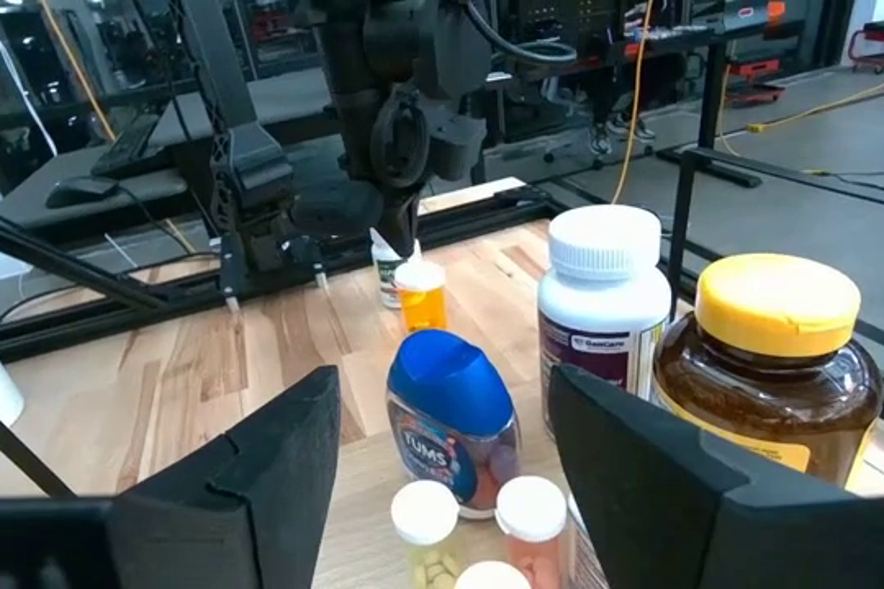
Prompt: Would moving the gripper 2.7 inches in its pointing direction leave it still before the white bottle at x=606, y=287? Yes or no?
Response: Yes

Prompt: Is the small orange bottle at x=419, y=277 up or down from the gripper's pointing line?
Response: Shift down.

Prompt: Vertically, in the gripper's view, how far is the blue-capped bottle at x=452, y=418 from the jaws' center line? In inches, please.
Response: Just 2.9 inches down.

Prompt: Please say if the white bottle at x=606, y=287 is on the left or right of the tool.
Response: Pretty sure it's right.

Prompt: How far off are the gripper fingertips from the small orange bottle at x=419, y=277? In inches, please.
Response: My estimate: 14.5 inches.

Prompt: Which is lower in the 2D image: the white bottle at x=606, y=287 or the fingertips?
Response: The fingertips are lower in the 2D image.

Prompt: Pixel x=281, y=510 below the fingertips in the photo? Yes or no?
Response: Yes.

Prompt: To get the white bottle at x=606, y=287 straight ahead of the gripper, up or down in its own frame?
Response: Go down.

